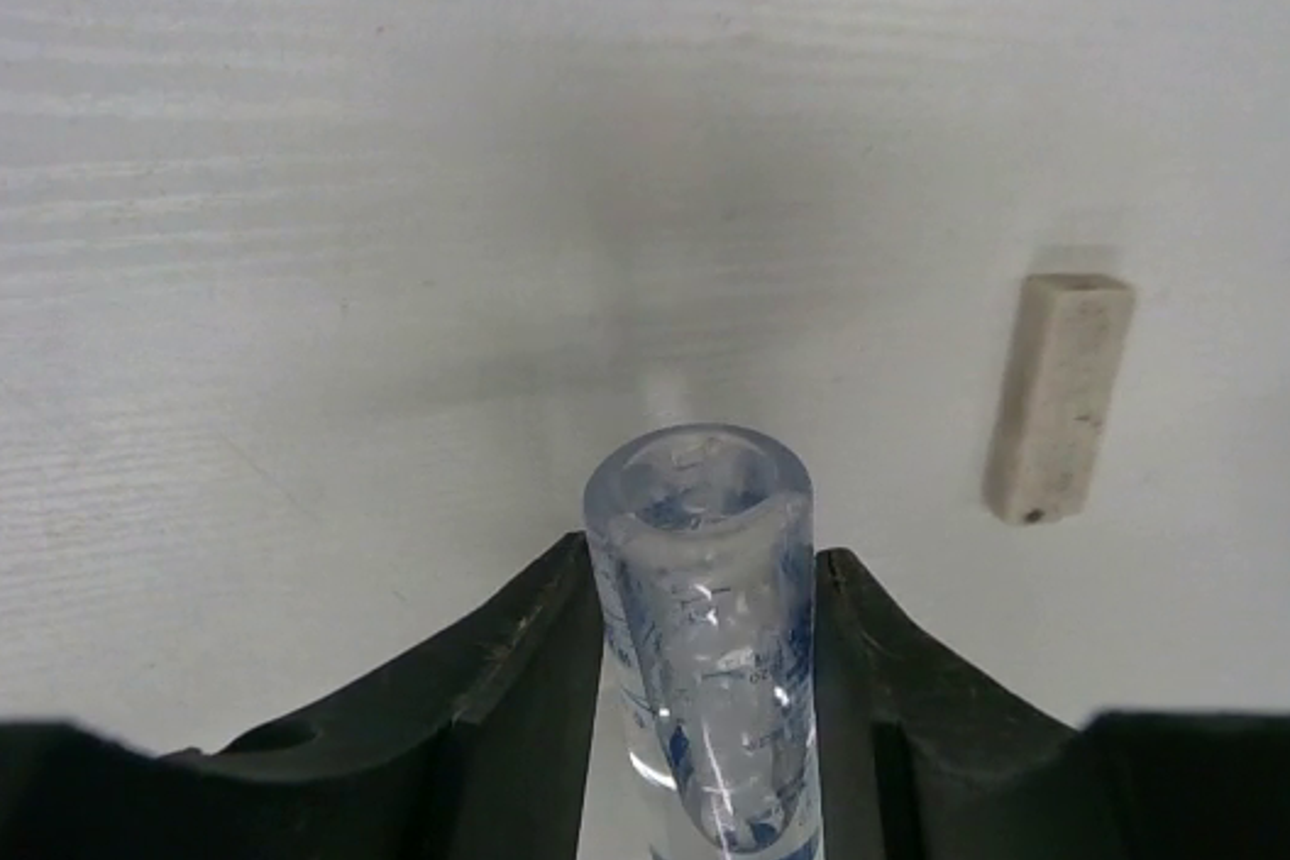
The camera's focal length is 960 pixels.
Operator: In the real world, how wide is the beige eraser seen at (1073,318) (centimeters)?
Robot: Approximately 2.2 centimeters
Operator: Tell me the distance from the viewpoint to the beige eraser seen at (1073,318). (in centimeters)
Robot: Approximately 19.0 centimeters
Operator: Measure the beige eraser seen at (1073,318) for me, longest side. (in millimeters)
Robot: Approximately 54 millimeters
